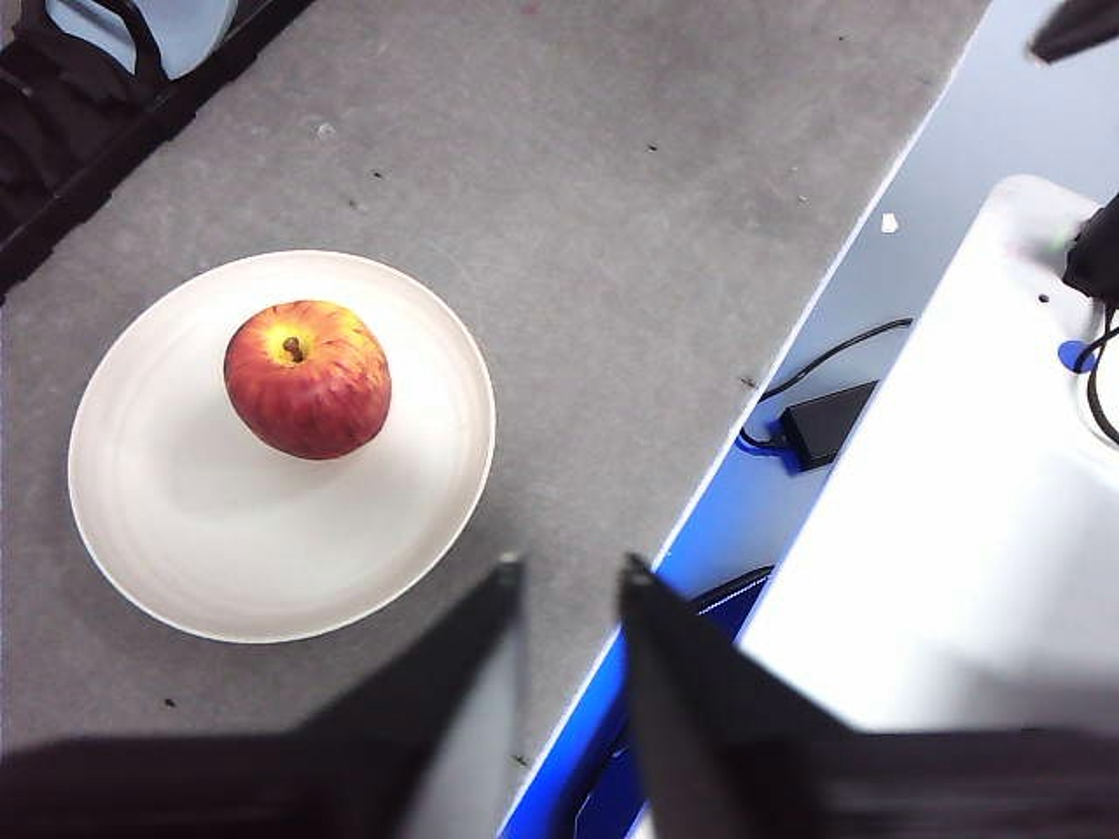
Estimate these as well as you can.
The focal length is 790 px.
1. Of the plate seen at <238, 540> and the apple, which is physically wider?
The plate.
2. Looking at the frame, which way is the plate seen at <238, 540> from the apple, up or down?
Down.
3. Determine whether the plate seen at <238, 540> must move left or right to become horizontally centred in the image.
Right.
4. Say right or left: which way should the apple move to be centred horizontally in this photo?
Right.
